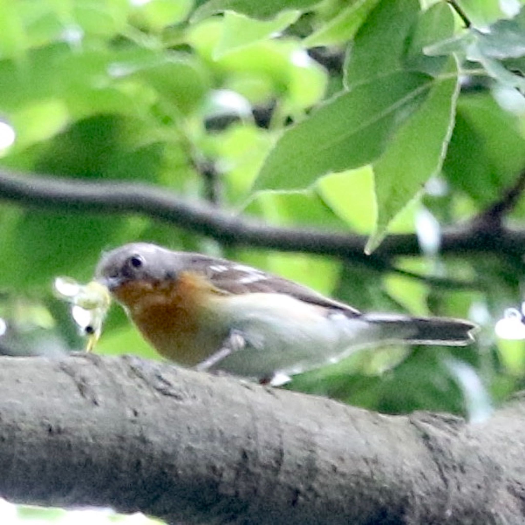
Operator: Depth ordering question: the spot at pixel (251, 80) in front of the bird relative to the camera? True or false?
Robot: True.
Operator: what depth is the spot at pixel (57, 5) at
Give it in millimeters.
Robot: 420 millimetres.
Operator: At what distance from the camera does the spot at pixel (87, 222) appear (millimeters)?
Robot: 436 millimetres.
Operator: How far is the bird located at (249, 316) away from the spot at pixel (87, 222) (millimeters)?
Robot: 121 millimetres.
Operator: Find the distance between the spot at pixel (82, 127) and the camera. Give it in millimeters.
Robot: 433 millimetres.
